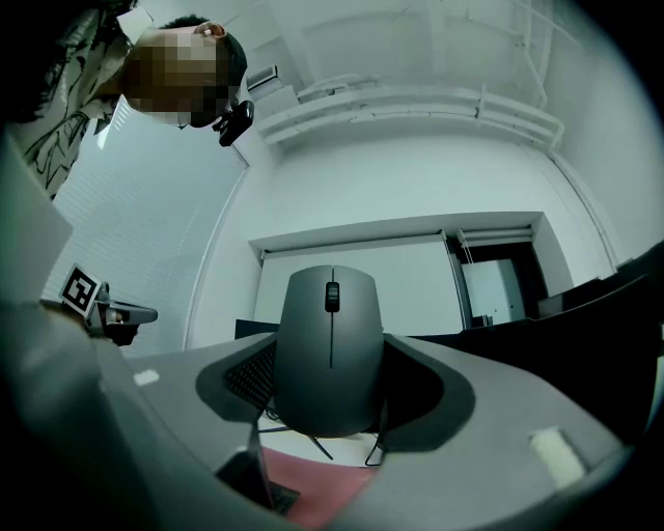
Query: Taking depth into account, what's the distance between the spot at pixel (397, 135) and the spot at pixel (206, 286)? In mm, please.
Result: 1956
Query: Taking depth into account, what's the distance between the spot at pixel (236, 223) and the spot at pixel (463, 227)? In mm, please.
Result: 1490
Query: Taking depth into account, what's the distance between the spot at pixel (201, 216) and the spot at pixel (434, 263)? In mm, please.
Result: 1366
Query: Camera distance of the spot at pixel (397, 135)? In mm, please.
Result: 1203
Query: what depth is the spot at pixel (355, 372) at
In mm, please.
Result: 86
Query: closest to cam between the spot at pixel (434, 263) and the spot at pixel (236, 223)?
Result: spot at pixel (434, 263)
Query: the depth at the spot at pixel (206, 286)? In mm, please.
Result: 720
